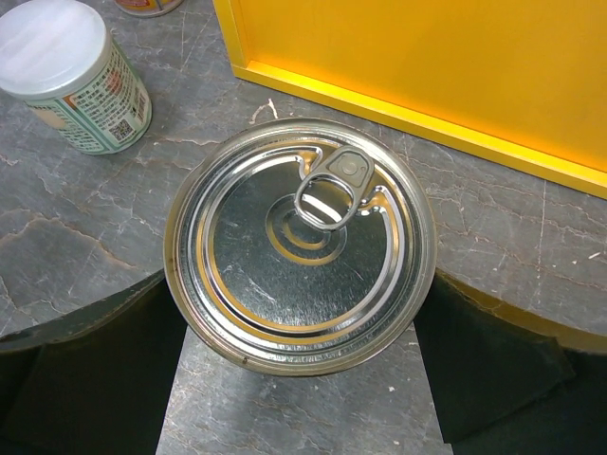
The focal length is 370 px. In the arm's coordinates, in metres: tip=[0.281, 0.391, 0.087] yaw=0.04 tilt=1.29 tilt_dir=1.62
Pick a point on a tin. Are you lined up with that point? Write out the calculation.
Tin: at (300, 237)
Going straight down, the gripper lands at: (298, 270)
Error right in the image ~ 0.002 m
Error up in the image ~ -0.001 m
Image right, in the arm's axes = (cos(yaw), sin(yaw)) = (cos(0.04), sin(0.04)) = (0.999, 0.040)
Image up, in the arm's axes = (-sin(yaw), cos(yaw)) = (-0.040, 0.999)
Move = error right * image right + error up * image up = 0.002 * (0.999, 0.040) + (-0.001) * (-0.040, 0.999) = (0.002, -0.001) m
New position = tip + move = (0.281, 0.391) + (0.002, -0.001) = (0.283, 0.390) m
Length of the move = sqrt(0.002**2 + (-0.001)**2) = 0.002 m
Lined up (within 0.02 m)? 0.002 < 0.02, so yes
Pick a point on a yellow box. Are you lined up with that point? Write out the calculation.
Yellow box: at (498, 81)
Going straight down, the gripper lands at: (298, 270)
Error right in the image ~ 0.106 m
Error up in the image ~ 0.106 m
Image right, in the arm's axes = (cos(yaw), sin(yaw)) = (cos(0.04), sin(0.04)) = (0.999, 0.040)
Image up, in the arm's axes = (-sin(yaw), cos(yaw)) = (-0.040, 0.999)
Move = error right * image right + error up * image up = 0.106 * (0.999, 0.040) + 0.106 * (-0.040, 0.999) = (0.102, 0.110) m
New position = tip + move = (0.281, 0.391) + (0.102, 0.110) = (0.383, 0.501) m
Length of the move = sqrt(0.102**2 + 0.110**2) = 0.150 m
Lined up (within 0.02 m)? 0.150 >= 0.02, so no
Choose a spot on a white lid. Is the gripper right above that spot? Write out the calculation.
White lid: at (53, 40)
Going straight down, the gripper lands at: (298, 270)
Error right in the image ~ -0.135 m
Error up in the image ~ 0.132 m
Image right, in the arm's axes = (cos(yaw), sin(yaw)) = (cos(0.04), sin(0.04)) = (0.999, 0.040)
Image up, in the arm's axes = (-sin(yaw), cos(yaw)) = (-0.040, 0.999)
Move = error right * image right + error up * image up = -0.135 * (0.999, 0.040) + 0.132 * (-0.040, 0.999) = (-0.140, 0.126) m
New position = tip + move = (0.281, 0.391) + (-0.140, 0.126) = (0.141, 0.517) m
Length of the move = sqrt((-0.140)**2 + 0.126**2) = 0.188 m
Lined up (within 0.02 m)? 0.188 >= 0.02, so no
